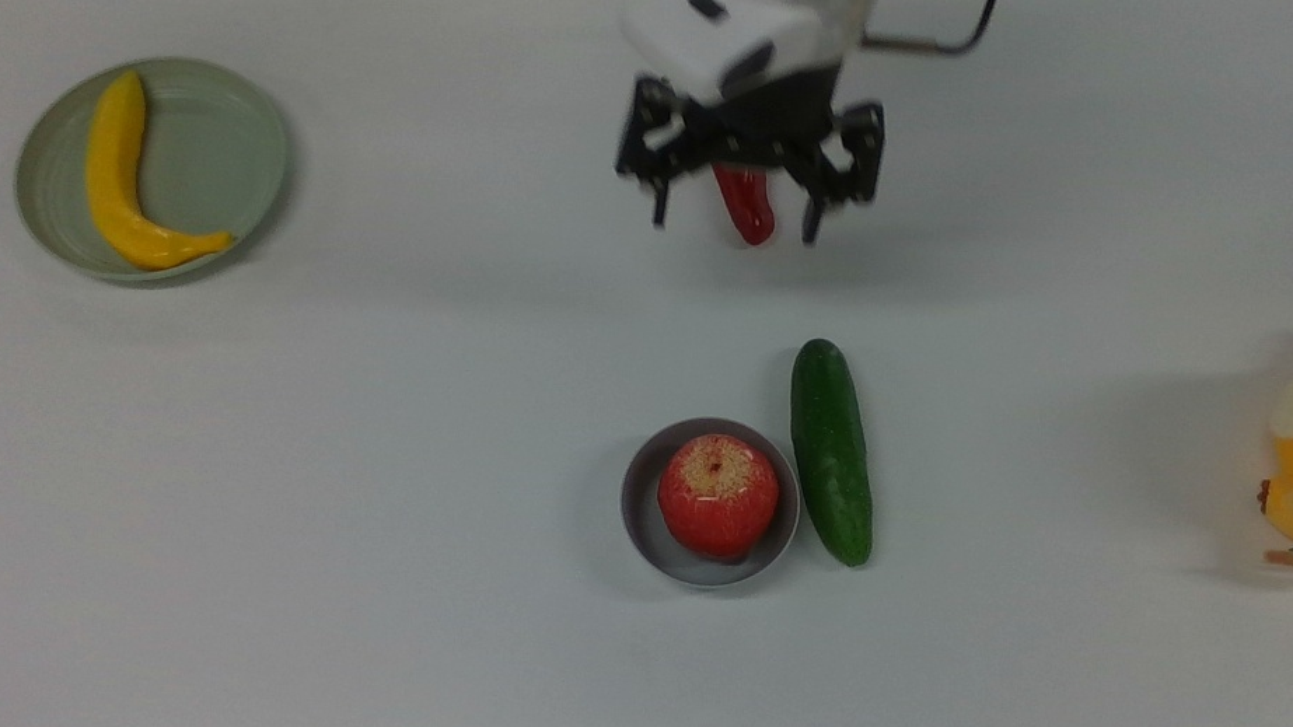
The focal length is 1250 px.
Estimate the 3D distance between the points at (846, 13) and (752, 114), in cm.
7.8
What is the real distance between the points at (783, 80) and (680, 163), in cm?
10.1
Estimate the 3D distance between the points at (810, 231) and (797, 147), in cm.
7.2
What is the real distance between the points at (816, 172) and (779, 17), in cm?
15.1
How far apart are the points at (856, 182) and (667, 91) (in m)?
0.121
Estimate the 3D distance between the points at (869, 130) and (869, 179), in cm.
3.8
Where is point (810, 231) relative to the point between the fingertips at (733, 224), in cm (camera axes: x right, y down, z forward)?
4.6, 0.6, -1.5
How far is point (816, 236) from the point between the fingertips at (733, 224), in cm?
5.1
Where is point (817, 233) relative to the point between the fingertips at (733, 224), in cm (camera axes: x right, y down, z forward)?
5.1, 0.6, -0.7
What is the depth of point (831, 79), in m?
0.637
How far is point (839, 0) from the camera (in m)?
0.576
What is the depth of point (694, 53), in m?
0.565
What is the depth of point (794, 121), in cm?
64.7
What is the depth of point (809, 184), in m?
0.711
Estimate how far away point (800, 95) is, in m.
0.633
